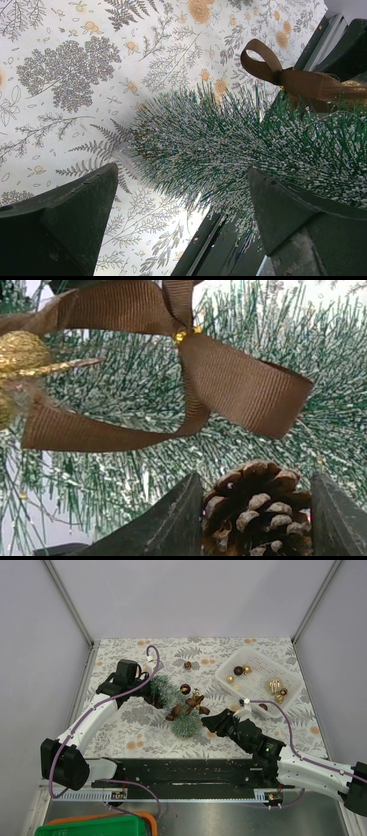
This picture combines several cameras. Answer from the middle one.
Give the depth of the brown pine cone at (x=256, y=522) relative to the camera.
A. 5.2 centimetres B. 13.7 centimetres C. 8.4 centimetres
B.
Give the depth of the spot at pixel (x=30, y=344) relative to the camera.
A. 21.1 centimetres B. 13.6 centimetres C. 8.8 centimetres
B.
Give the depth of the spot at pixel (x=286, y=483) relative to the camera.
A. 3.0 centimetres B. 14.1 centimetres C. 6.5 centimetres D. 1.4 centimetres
B.
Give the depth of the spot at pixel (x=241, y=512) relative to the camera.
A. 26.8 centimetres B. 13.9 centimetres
B.
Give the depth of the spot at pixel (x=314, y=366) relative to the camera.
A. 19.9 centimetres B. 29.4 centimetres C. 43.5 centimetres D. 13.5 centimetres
A.
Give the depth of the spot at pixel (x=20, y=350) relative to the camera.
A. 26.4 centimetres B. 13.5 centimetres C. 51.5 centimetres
B.
